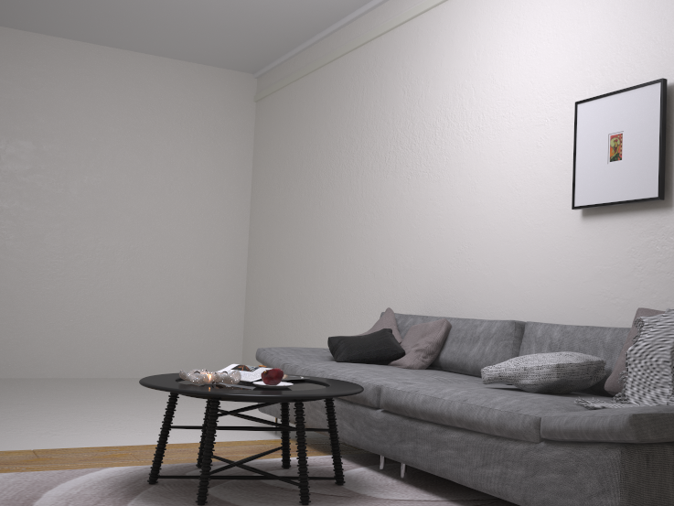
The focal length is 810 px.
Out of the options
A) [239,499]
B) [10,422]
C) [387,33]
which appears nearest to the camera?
[239,499]

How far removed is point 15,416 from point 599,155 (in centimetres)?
386

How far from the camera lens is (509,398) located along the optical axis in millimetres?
3131

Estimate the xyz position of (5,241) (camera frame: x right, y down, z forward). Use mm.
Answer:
(-3028, -109, 7480)

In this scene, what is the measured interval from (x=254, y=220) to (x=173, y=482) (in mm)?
5215

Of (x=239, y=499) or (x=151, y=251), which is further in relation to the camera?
(x=151, y=251)

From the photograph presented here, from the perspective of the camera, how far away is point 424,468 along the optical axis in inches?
134

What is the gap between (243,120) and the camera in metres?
8.60

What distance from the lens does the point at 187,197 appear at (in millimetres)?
8288

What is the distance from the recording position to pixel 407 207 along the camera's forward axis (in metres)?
5.82

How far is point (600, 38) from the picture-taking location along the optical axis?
13.9 ft

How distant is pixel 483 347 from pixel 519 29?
1.94 m

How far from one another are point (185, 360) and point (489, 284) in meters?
4.20

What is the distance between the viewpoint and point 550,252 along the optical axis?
4466 millimetres

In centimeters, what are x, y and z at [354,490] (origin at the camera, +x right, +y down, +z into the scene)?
(7, 100, 339)

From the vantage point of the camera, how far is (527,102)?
4.74 metres

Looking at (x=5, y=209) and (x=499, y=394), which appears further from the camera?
(x=5, y=209)

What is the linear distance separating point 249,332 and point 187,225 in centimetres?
126

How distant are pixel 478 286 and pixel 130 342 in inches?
165

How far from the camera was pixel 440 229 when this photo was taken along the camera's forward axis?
17.8 feet

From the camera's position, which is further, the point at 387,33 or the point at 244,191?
the point at 244,191

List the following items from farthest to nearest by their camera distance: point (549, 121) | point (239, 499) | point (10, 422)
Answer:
point (10, 422)
point (549, 121)
point (239, 499)

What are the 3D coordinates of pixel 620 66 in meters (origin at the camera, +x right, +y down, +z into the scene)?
(1.45, -0.95, 4.11)
